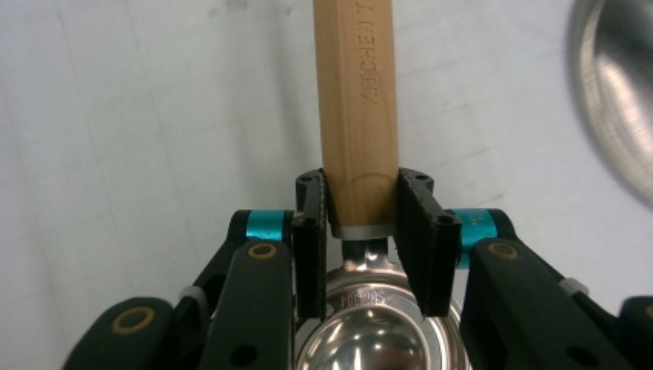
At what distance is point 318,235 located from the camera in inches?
2.70

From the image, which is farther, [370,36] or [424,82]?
[424,82]

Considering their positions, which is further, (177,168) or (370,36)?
(177,168)

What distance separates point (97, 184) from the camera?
4.64 inches

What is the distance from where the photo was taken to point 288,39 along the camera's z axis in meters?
0.132

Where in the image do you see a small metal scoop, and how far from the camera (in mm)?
[358, 99], 84 mm

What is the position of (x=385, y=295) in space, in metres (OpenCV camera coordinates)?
(0.015, 0.028, 0.085)

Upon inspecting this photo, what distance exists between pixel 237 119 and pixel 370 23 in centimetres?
6.3

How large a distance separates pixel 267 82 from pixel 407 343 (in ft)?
0.332

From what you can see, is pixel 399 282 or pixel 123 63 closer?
pixel 399 282

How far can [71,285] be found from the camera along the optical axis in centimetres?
11.3

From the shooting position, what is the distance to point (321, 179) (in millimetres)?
88

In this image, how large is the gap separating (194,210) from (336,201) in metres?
0.062

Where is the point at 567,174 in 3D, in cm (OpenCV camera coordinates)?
(10.1, -0.4, 13.9)

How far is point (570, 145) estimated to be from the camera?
14.1 cm

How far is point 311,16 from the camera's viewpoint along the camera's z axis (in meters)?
0.134

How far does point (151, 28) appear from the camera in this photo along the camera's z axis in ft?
0.416

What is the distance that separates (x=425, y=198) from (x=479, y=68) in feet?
0.305
